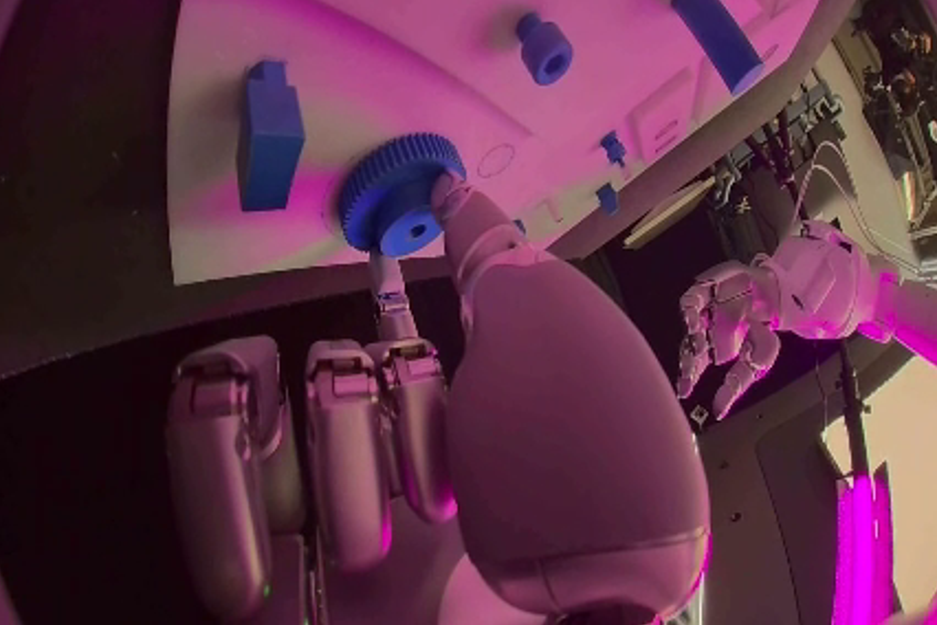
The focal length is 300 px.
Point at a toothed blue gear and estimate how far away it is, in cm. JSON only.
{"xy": [399, 194], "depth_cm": 11.5}
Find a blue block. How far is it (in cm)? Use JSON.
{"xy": [269, 139], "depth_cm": 5.3}
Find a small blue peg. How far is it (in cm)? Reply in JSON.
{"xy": [544, 47], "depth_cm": 6.7}
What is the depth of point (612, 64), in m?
0.108
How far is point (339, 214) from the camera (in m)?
0.124
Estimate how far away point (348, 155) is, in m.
0.101
